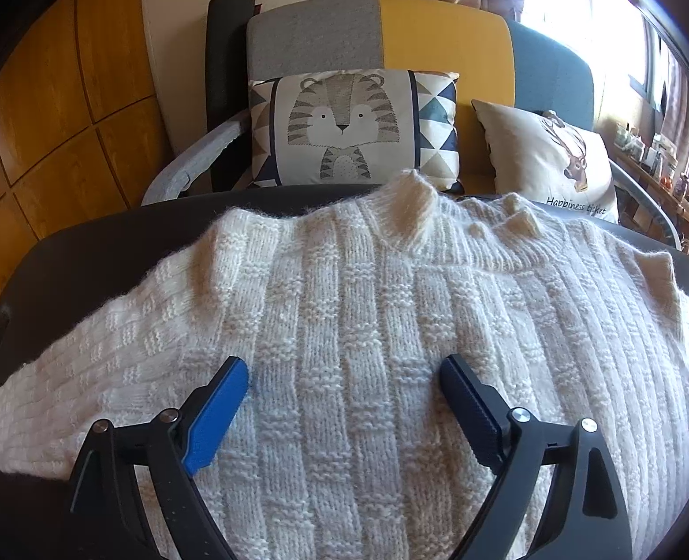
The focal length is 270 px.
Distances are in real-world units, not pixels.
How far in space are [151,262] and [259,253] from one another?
13.1 centimetres

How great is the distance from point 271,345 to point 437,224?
12.7 centimetres

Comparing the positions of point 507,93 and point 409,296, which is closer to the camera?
point 409,296

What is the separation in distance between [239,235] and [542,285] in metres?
0.193

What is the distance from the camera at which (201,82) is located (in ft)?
2.442

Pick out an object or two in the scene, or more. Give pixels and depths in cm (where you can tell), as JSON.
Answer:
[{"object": "tiger pillow", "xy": [346, 128], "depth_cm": 53.0}, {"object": "white knitted sweater", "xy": [368, 345], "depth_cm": 11.8}, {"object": "deer pillow", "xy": [549, 164], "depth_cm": 47.3}, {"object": "dark round table", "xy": [104, 256]}, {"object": "sofa", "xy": [443, 40]}]

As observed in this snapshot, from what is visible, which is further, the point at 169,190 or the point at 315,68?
the point at 315,68

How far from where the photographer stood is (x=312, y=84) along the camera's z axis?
0.504 meters

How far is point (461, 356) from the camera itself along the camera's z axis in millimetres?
111

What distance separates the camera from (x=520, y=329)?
0.120 metres

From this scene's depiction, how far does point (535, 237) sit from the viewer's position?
16.3 cm

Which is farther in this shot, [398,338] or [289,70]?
[289,70]

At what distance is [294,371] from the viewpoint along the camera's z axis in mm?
113

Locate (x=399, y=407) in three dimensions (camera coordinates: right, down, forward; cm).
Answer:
(2.2, 5.1, 9.9)

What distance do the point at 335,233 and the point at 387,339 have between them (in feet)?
0.242

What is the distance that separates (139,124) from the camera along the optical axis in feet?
2.312

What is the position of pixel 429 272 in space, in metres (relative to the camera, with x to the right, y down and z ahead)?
(0.047, -0.004, 0.144)

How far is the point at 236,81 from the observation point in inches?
23.71
